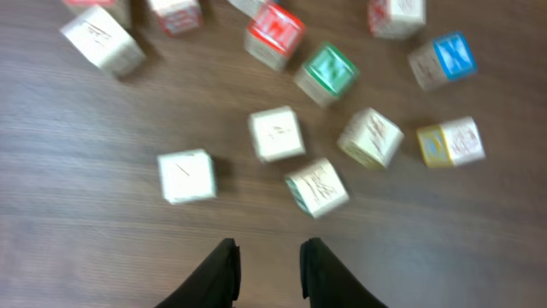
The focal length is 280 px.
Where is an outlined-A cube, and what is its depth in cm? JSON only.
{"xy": [327, 74], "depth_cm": 20.4}
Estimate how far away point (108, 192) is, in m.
0.205
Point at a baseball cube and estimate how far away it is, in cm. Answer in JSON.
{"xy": [450, 145], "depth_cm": 21.6}
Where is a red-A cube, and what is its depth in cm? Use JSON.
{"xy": [276, 30], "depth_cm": 19.9}
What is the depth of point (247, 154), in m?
0.222
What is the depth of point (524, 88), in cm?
27.0
